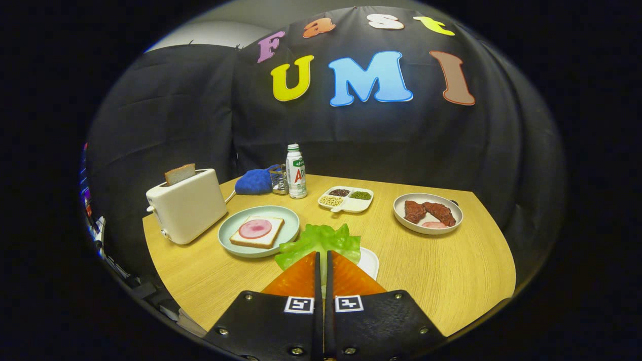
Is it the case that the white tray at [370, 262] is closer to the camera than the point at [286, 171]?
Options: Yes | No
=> Yes
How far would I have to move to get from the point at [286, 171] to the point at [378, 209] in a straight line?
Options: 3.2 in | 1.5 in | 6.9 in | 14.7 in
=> 14.7 in
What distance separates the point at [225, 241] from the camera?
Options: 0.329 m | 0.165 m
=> 0.329 m
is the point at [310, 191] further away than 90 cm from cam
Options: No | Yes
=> No
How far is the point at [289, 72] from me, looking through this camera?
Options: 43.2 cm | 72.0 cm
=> 72.0 cm
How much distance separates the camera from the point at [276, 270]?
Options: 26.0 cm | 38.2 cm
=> 26.0 cm
